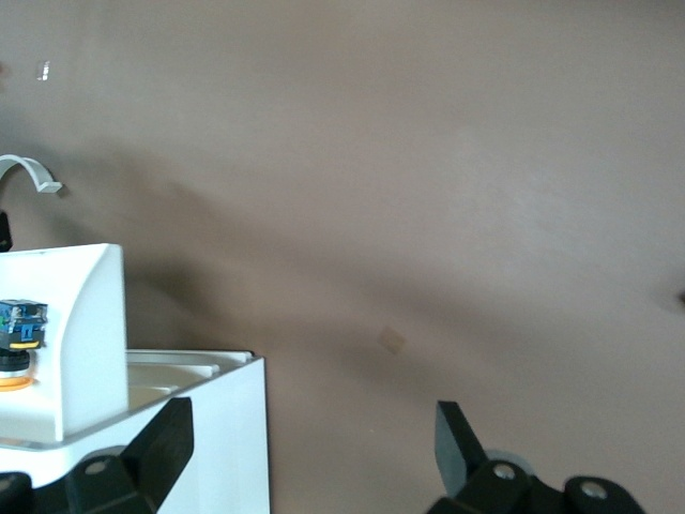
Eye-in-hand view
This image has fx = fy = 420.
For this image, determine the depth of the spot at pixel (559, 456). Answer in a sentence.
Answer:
The distance between the lens and the spot at pixel (559, 456) is 43.5 cm.
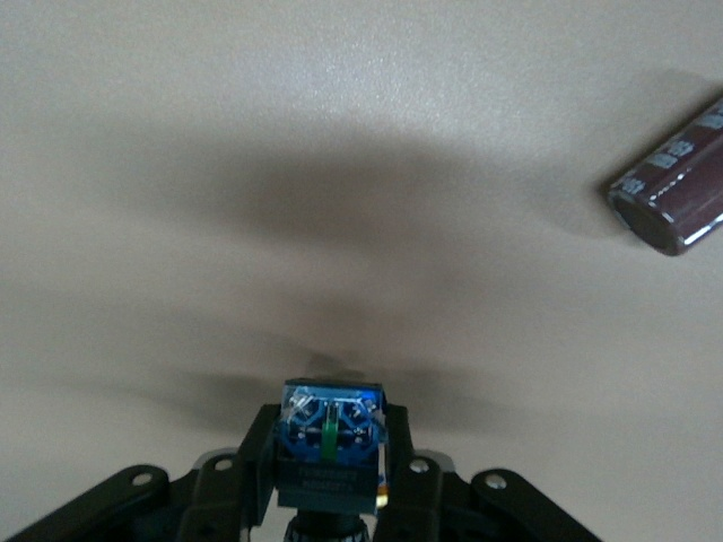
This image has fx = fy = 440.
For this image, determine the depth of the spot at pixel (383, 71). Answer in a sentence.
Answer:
The distance between the lens and the spot at pixel (383, 71) is 13.9 cm.
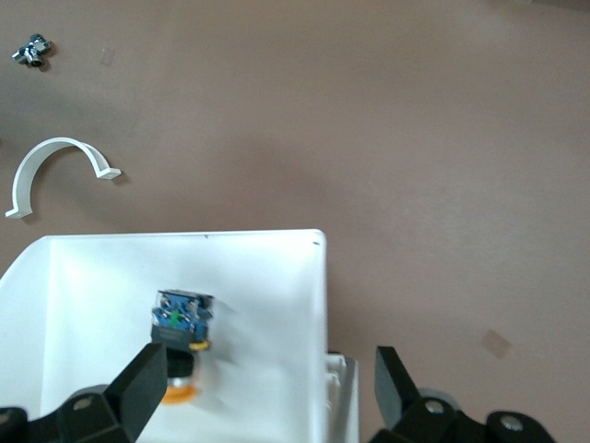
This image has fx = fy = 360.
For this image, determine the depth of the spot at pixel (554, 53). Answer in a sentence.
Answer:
The distance between the lens and the spot at pixel (554, 53) is 43.8 cm.
